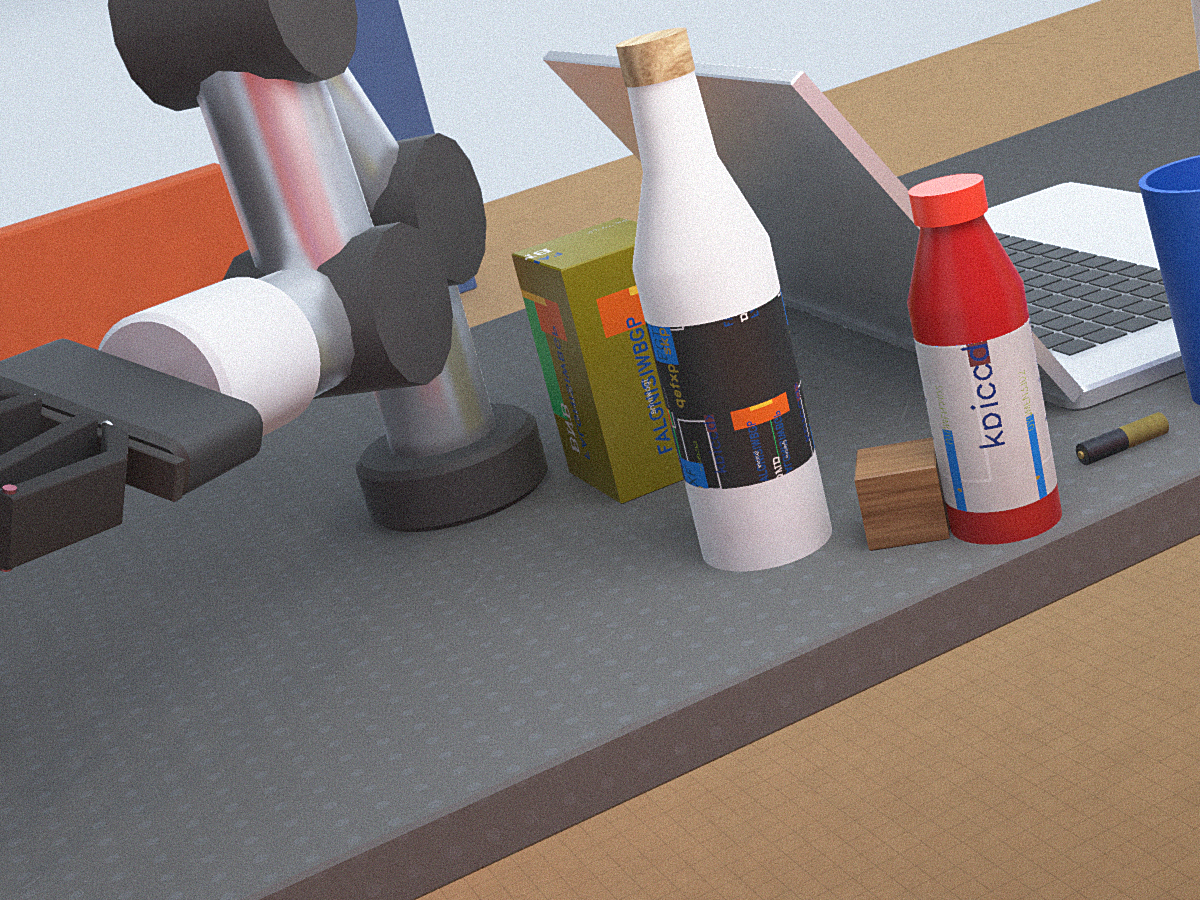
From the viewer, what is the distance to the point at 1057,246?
107.3 centimetres

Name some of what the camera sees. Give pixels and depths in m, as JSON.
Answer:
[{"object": "bottle", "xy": [718, 328], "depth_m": 0.728}, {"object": "box", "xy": [599, 360], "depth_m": 0.857}]

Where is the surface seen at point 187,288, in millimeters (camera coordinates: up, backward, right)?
(181, -1956, -463)

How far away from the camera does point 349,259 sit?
31.27 inches

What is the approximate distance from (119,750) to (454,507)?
8.78 inches

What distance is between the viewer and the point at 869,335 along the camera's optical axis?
103.4cm

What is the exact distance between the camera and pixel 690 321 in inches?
28.69

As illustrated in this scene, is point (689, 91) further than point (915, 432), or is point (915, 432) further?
point (915, 432)

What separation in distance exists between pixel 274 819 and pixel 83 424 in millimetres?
165

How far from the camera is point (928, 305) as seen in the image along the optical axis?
2.310 feet

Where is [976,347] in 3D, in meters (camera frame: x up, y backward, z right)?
(0.041, -0.701, 0.151)

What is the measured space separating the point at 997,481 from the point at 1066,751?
1.169 metres

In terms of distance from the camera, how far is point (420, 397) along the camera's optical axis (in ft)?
2.962

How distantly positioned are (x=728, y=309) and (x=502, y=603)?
0.584 ft

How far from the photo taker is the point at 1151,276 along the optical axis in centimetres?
97.3

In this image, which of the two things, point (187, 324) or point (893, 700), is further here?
point (893, 700)

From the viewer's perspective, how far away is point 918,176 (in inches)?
55.13

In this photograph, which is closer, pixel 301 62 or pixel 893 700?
pixel 301 62
